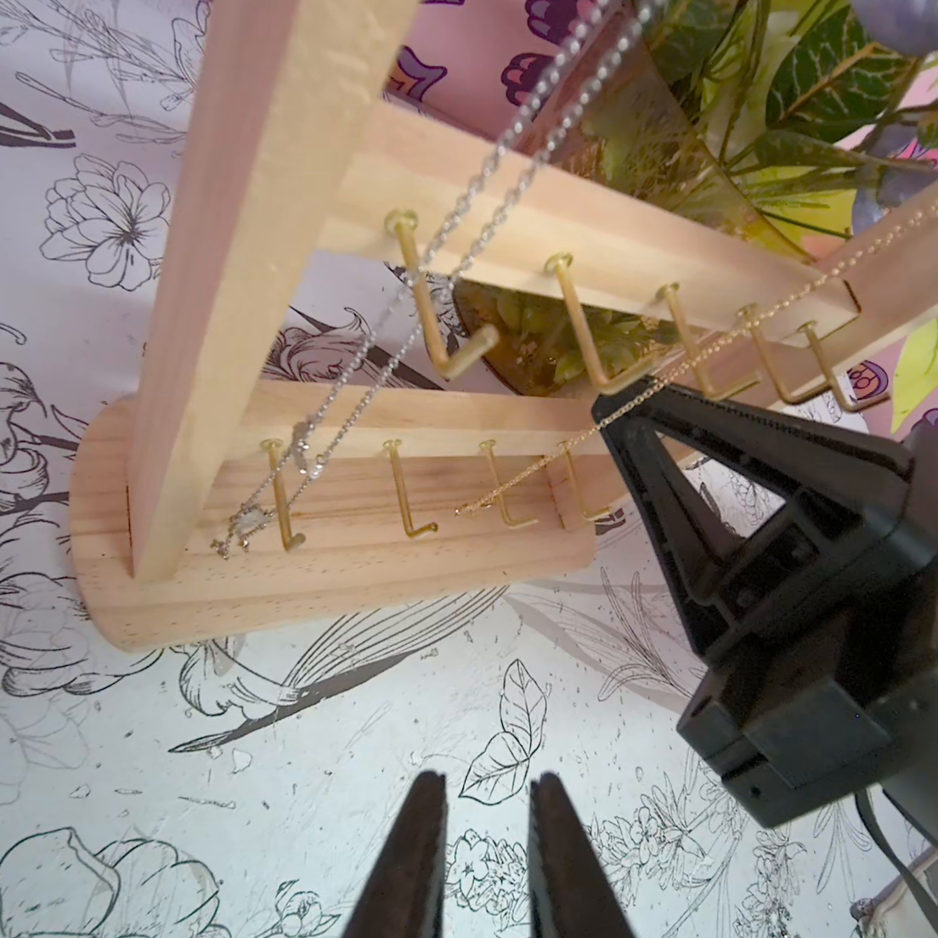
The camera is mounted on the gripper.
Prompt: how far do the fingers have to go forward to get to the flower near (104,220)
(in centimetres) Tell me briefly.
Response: About 20.9 cm, forward only.

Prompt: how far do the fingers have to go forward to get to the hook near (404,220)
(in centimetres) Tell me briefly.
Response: About 5.0 cm, forward only.

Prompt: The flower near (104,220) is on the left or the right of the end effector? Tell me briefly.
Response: Left, no doubt.

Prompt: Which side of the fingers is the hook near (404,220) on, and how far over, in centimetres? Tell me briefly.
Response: Looks like 1.6 cm to the left.

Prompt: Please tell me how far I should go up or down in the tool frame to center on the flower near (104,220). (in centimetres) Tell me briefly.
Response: Around 7.1 cm up, I think.

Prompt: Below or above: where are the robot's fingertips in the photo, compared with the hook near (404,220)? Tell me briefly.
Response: In the photo, the robot's fingertips are below the hook near (404,220).

